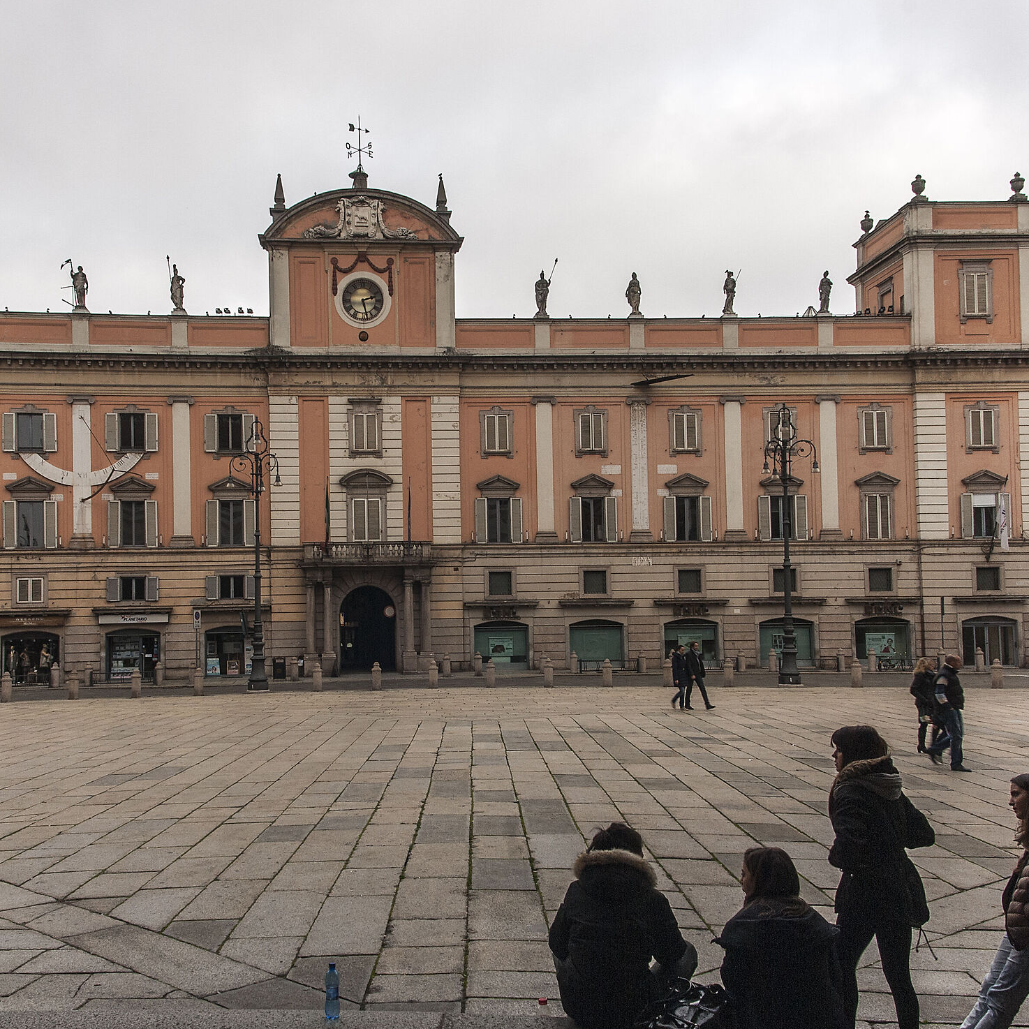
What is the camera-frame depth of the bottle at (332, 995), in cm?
472.0
